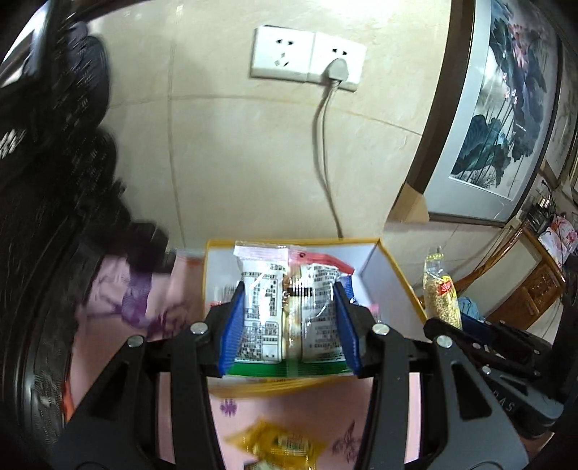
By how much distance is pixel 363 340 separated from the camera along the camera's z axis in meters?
0.07

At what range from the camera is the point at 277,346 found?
0.326 ft

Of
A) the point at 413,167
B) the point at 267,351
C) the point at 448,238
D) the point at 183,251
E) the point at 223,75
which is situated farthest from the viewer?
the point at 448,238

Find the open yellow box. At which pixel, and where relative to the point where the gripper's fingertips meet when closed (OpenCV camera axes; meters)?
(399,276), offset (0.196, 0.047, 0.224)

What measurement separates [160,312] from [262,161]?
0.34m

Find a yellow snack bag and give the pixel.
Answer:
(282, 444)

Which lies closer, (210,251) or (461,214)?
(210,251)

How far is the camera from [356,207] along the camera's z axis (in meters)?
0.47

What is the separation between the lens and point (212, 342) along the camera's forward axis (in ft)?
0.24

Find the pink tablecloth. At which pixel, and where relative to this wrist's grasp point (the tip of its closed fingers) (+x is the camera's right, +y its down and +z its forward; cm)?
(274, 404), offset (-2.1, 23.1, 13.1)

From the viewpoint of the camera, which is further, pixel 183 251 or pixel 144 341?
pixel 183 251

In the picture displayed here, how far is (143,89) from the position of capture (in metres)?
0.25

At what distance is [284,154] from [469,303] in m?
1.01

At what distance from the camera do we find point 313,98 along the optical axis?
311mm

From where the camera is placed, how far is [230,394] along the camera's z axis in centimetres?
20.4

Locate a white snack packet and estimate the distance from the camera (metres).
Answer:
[289, 310], 0.108 metres

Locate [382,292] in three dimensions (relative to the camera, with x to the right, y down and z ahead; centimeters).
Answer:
(18.7, 12.3, 40.1)

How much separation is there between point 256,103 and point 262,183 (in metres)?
0.15

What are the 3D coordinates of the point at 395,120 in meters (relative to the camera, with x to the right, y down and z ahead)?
(0.201, -0.206, 0.345)

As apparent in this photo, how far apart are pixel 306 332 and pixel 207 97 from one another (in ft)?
1.13

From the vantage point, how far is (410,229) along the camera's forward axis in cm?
54.5
